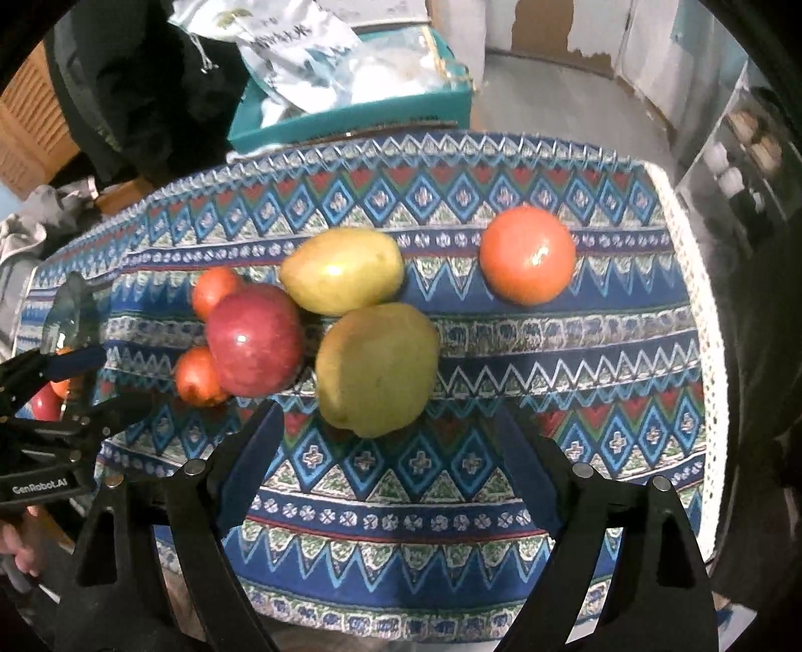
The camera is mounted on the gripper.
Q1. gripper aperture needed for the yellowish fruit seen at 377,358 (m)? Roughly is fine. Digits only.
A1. 0.06

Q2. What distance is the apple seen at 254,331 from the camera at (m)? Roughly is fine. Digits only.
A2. 0.16

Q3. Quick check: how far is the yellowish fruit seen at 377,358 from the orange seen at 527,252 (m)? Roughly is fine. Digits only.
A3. 0.11

